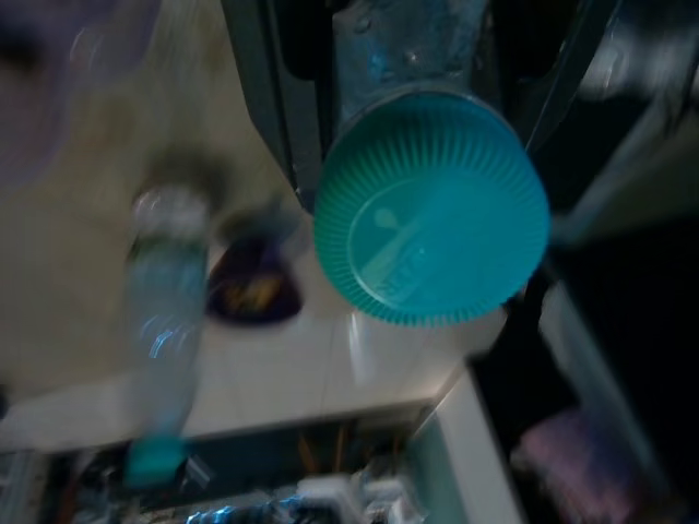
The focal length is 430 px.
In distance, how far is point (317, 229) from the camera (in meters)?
0.067

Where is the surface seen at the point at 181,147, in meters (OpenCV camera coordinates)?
(-0.130, -0.094, 0.329)

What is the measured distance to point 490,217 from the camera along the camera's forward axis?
0.062m

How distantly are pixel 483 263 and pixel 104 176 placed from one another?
1.139 ft

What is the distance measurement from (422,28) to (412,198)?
2.6 cm

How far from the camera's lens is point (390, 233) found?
6.2 centimetres

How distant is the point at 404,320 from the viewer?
0.070 m

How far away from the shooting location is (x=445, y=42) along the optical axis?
63 millimetres

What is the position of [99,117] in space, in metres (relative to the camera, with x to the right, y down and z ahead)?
(-0.171, -0.104, 0.291)

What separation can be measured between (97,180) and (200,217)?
0.081 meters

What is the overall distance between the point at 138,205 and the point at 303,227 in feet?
0.483

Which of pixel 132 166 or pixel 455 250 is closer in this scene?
pixel 455 250

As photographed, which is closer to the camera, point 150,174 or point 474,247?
point 474,247

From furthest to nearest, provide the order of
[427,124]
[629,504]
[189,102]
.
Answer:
[629,504], [189,102], [427,124]

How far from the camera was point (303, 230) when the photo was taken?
0.429m

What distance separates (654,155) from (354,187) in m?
1.017

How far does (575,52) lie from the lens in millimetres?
63

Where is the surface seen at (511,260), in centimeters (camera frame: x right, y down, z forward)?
(2.4, -0.2, 6.6)

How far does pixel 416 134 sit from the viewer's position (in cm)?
5.8

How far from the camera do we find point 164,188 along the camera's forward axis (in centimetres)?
35.3

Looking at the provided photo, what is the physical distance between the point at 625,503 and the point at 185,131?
1.097 m

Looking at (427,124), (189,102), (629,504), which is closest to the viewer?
(427,124)
